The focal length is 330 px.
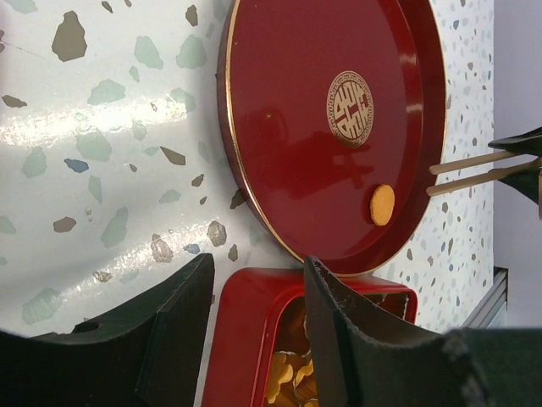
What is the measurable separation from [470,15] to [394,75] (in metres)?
0.231

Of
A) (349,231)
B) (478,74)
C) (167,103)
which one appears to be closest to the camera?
(167,103)

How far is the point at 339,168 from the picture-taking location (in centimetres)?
30.4

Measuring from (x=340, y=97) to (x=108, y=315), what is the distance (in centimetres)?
26.7

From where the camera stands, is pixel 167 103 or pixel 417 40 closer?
pixel 167 103

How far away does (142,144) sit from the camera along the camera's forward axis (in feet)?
0.633

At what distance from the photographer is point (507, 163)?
1.933 feet

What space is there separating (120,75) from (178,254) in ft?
0.366

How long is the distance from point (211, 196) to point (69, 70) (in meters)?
0.105

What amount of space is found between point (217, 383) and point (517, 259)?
2.238 ft

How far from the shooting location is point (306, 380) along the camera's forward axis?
0.243m

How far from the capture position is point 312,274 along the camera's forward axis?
114mm

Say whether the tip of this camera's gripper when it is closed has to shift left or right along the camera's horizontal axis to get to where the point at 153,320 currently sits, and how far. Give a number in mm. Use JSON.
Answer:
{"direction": "left", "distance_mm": 20}

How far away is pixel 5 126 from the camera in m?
0.152

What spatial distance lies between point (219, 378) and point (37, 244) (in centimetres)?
14.2

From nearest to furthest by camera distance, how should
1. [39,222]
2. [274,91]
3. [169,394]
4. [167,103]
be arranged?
[169,394] → [39,222] → [167,103] → [274,91]

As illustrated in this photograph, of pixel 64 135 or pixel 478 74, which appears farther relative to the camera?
pixel 478 74

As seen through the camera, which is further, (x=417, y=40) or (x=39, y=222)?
(x=417, y=40)

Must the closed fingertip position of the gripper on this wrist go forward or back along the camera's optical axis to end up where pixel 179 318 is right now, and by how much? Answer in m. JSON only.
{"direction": "back", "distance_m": 0.059}

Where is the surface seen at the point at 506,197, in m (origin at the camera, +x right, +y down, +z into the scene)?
(0.442, -0.016, 0.629)

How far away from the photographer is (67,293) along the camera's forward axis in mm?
175

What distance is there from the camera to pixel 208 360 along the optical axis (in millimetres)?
237

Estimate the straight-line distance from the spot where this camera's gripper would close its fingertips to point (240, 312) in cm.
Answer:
8.4

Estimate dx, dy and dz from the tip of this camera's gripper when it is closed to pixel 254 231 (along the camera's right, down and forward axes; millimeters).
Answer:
(-9, -5, 105)

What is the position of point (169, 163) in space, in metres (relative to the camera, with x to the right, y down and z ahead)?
(-0.066, -0.027, 0.204)

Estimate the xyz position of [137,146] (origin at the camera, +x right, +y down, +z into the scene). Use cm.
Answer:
(-8.1, -3.5, 19.1)

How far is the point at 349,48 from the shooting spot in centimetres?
29.8
